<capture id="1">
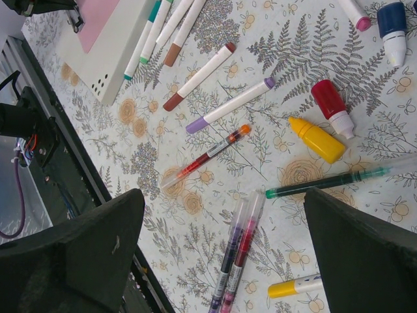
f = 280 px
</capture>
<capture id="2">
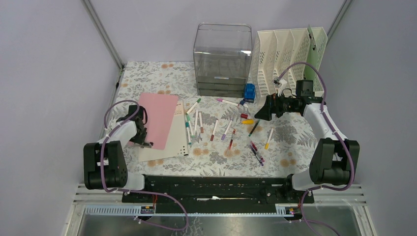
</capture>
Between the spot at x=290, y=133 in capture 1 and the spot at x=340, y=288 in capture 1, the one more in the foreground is the spot at x=340, y=288 in capture 1.
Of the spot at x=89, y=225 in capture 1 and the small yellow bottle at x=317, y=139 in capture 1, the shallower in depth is the spot at x=89, y=225 in capture 1.
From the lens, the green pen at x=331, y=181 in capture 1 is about 0.254 m away.
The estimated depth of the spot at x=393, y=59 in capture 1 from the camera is 0.231 m.
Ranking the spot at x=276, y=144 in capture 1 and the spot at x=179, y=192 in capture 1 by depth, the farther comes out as the spot at x=179, y=192 in capture 1.
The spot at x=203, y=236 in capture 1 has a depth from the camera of 0.341 m.
